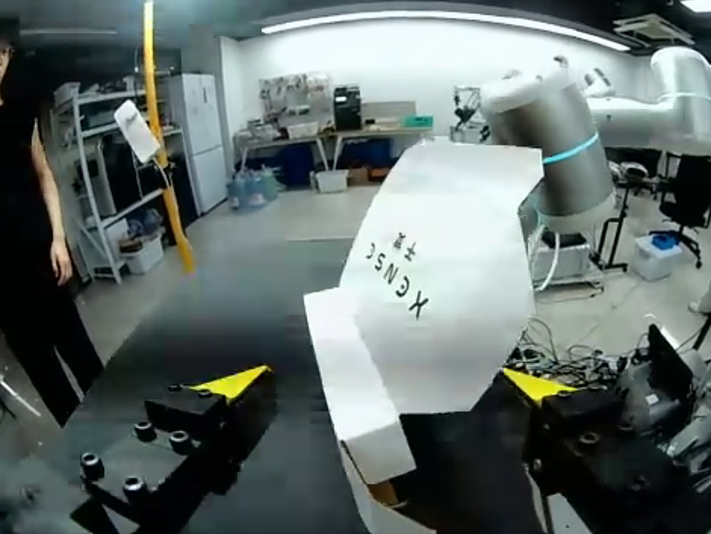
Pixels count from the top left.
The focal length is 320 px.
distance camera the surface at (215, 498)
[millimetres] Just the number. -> 262
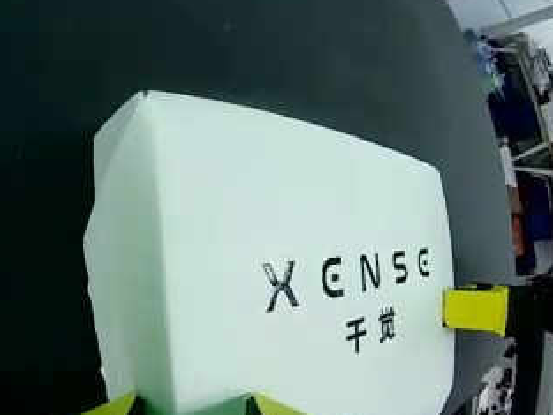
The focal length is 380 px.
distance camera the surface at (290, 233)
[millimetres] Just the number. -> 124
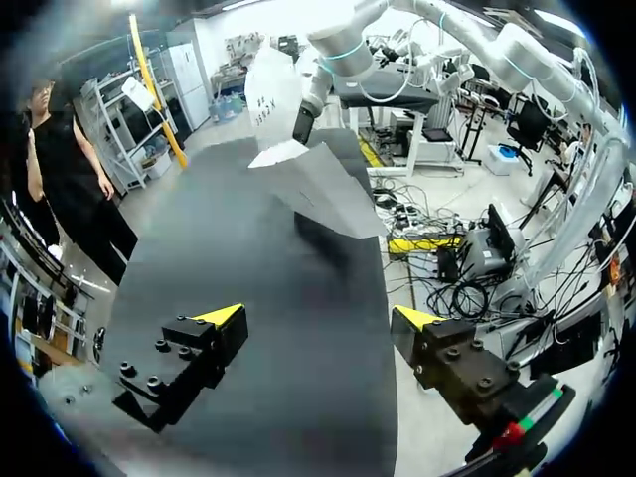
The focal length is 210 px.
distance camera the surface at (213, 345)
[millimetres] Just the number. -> 71
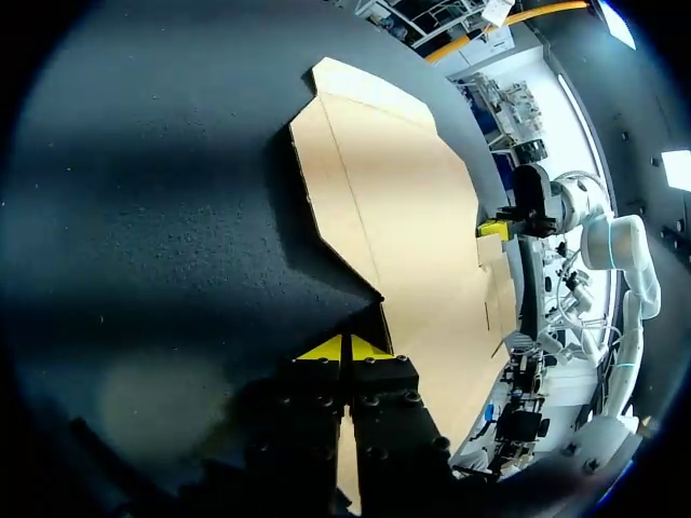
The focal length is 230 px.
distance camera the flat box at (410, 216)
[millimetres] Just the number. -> 160
